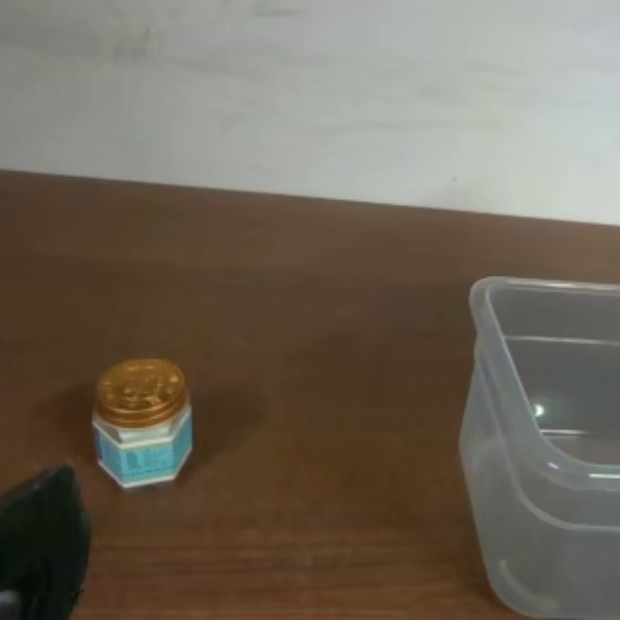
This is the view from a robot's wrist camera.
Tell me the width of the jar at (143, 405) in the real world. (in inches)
1.7
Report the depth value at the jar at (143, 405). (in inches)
10.9
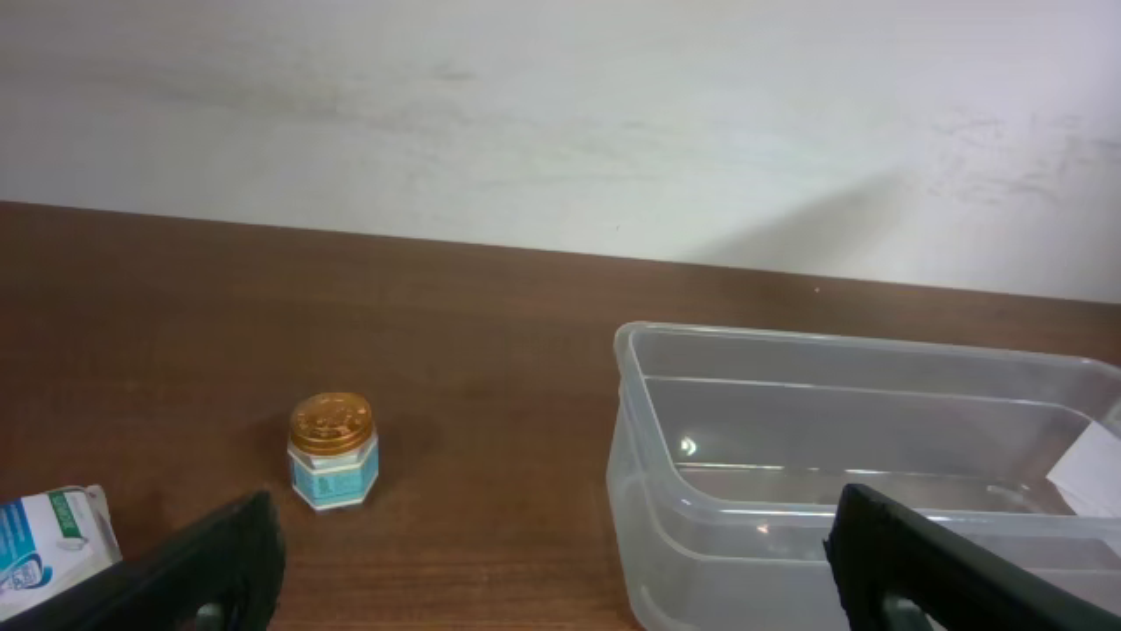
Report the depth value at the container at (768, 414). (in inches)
13.8
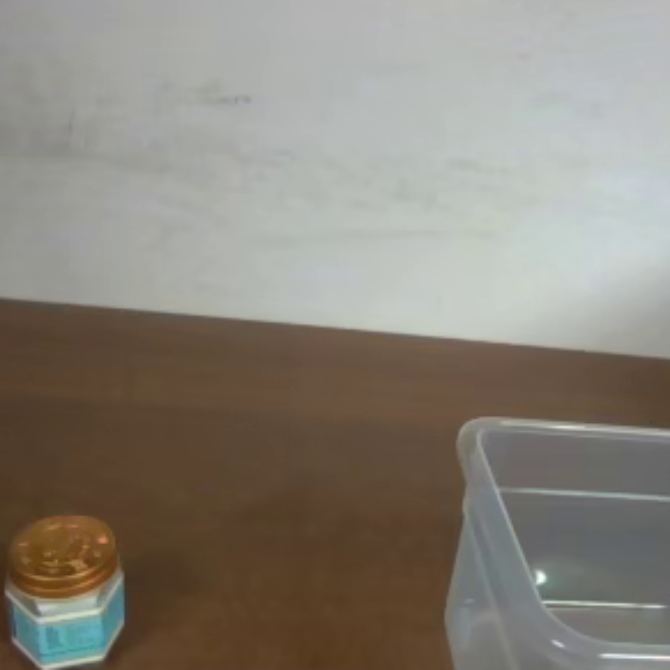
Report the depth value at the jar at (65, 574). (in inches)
10.8
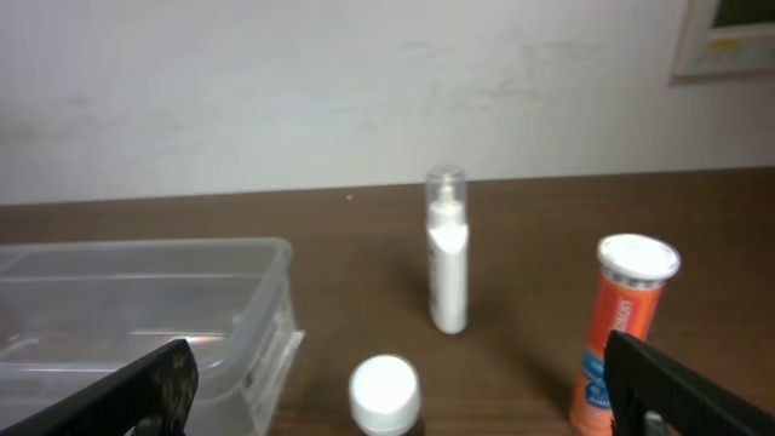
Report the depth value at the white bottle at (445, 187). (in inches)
11.8
